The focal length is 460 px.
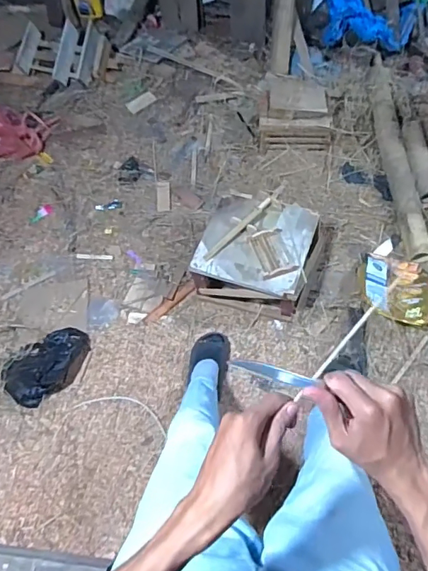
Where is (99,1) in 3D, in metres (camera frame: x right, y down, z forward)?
(-0.468, -1.183, 1.884)

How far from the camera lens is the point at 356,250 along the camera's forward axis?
1418 mm

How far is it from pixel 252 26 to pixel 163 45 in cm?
39.2

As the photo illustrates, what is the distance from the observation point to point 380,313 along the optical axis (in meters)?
1.261

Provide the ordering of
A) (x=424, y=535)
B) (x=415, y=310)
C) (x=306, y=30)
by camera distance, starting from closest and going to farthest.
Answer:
1. (x=424, y=535)
2. (x=415, y=310)
3. (x=306, y=30)

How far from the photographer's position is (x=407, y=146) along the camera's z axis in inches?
57.75

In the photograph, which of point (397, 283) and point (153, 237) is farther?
point (153, 237)

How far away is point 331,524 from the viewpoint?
0.593 meters

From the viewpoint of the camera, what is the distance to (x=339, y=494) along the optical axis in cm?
64.4

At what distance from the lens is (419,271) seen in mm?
1352

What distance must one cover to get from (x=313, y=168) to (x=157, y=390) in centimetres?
92.6

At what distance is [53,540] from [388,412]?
94.6cm

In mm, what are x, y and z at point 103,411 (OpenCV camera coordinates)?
(-280, 325, 1228)

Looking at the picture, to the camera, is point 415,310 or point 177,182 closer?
point 415,310

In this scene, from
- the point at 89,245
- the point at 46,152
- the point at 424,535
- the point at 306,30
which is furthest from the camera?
the point at 306,30

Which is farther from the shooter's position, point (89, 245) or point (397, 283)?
point (89, 245)

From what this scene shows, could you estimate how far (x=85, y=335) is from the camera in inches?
51.90

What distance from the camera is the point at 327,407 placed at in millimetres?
424

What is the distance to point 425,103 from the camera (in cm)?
161.8

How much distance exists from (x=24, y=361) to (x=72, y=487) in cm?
35.3

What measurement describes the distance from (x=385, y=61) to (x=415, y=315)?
1158mm

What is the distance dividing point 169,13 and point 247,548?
201.7 cm

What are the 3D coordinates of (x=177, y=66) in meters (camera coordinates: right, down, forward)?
(-0.143, -0.892, 1.832)
